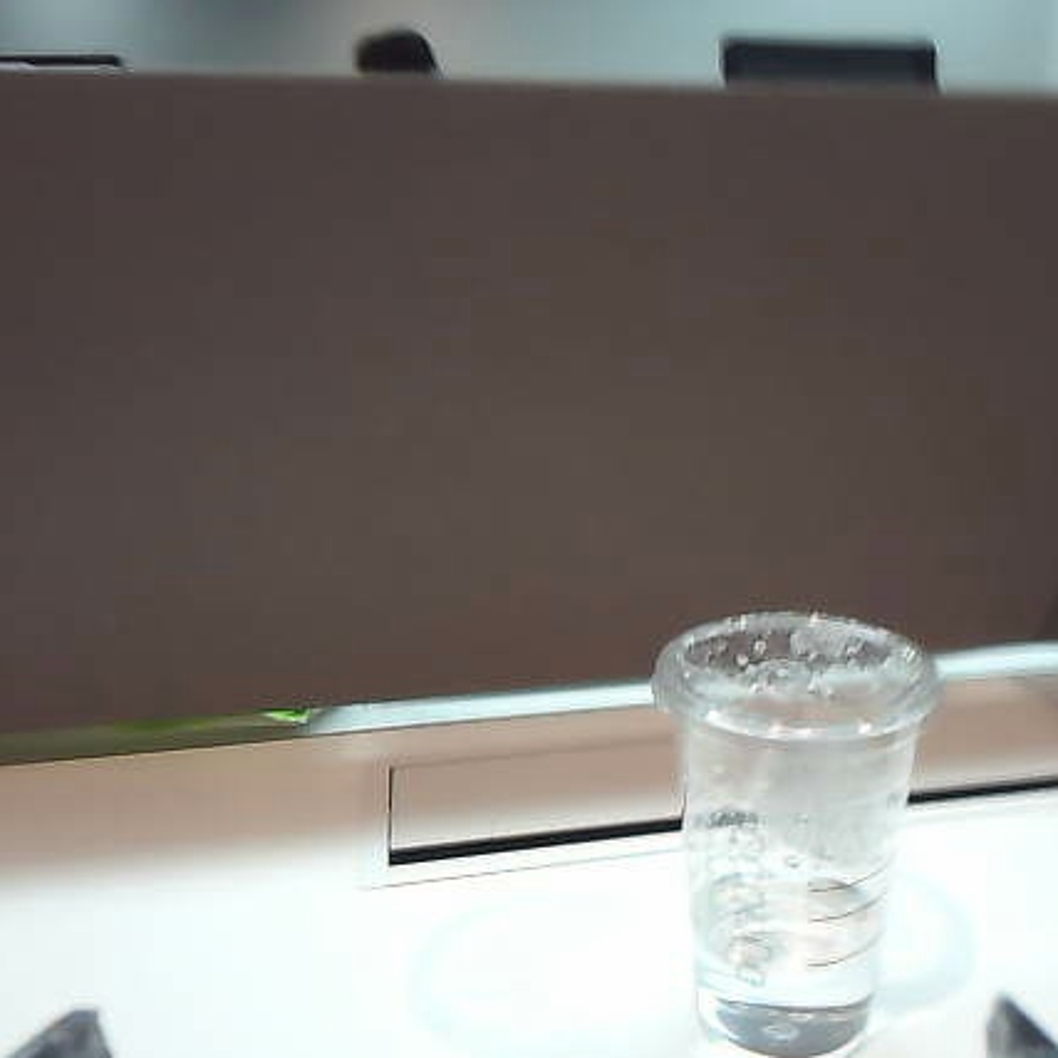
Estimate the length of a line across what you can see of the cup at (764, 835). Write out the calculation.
Physical size ≈ 16.0 cm
Edge pixels: (721, 1044), (810, 614)
Size in pixels = √((810 − 721)² + (1044 − 614)²) = 439 px
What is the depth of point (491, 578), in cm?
61.3
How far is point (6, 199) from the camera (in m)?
0.496
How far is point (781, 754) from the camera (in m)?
0.348
